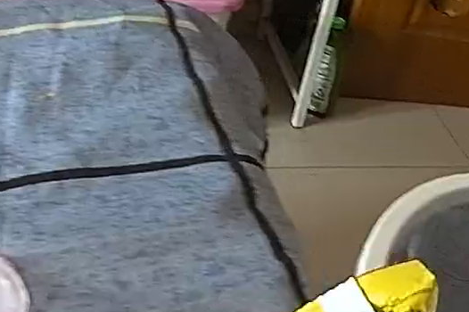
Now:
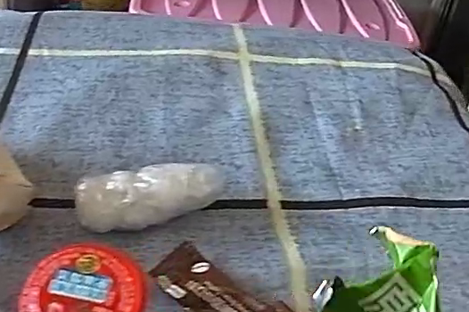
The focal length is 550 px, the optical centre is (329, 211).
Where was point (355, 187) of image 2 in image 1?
[20, 164]
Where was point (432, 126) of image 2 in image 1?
[147, 79]
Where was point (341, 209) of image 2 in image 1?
out of view
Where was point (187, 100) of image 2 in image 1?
out of view
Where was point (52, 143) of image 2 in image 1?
out of view
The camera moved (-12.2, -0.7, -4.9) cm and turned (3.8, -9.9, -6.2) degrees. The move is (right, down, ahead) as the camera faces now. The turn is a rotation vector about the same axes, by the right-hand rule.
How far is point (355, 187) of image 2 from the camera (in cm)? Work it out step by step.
In image 1: (20, 164)
Lens distortion: too large to triangulate
Depth by eye ≈ 31.7 cm
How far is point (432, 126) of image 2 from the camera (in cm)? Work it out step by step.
In image 1: (147, 79)
Lens distortion: too large to triangulate
Depth by eye ≈ 39.0 cm
